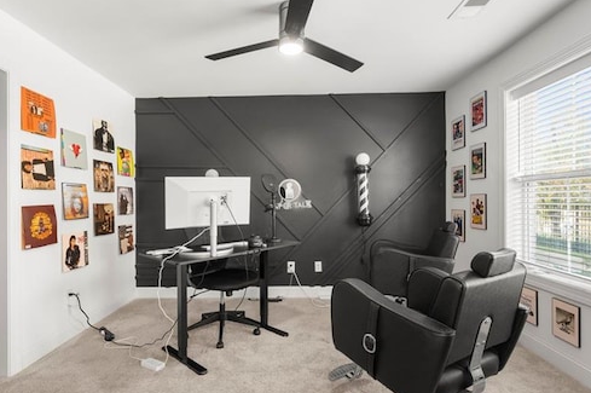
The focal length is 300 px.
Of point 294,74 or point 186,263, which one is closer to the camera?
point 186,263

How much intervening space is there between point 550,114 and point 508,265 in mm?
1737

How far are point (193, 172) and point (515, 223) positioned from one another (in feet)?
11.3

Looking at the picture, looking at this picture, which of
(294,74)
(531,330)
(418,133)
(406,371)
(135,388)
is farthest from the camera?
(418,133)

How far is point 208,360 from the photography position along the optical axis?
2.28 m

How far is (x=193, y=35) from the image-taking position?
2.35m

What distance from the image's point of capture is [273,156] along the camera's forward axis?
3.82m

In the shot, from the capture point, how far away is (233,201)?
8.17 ft

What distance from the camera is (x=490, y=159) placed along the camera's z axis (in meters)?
2.89

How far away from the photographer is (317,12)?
2073mm

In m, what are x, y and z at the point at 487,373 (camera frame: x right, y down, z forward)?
(0.86, 0.79, 1.37)

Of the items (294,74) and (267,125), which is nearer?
(294,74)

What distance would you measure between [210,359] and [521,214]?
9.23 feet

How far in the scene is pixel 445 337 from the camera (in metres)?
1.09

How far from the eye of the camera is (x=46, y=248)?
2398mm

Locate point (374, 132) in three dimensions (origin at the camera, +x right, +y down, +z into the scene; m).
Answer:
(0.98, -0.80, 3.78)

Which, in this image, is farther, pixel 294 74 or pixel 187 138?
pixel 187 138

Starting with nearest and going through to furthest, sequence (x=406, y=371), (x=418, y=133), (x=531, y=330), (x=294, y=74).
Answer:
(x=406, y=371) → (x=531, y=330) → (x=294, y=74) → (x=418, y=133)

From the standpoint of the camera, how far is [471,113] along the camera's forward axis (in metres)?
3.16

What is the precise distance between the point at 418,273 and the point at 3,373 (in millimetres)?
2781

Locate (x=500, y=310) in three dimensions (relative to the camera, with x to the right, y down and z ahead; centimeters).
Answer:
(88, 49, 131)

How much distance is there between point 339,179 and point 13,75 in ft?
10.2

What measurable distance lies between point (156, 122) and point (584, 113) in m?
4.12
